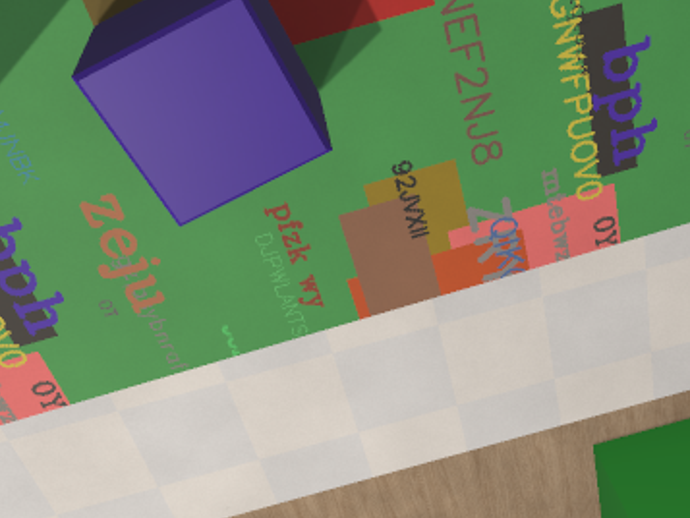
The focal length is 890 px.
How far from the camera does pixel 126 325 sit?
238mm

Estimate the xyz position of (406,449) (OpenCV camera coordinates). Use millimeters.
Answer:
(20, 62, 286)

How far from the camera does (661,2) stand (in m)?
0.209

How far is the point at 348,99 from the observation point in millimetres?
214

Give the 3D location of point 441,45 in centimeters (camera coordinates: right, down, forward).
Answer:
(2.3, -5.0, 20.9)

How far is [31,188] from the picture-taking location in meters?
0.217

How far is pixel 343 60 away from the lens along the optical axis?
0.209 m

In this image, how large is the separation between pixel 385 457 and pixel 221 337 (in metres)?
0.077

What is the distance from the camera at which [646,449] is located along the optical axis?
54.99 inches

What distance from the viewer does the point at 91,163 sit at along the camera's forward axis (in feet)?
0.707

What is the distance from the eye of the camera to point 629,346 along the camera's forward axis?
0.901 ft

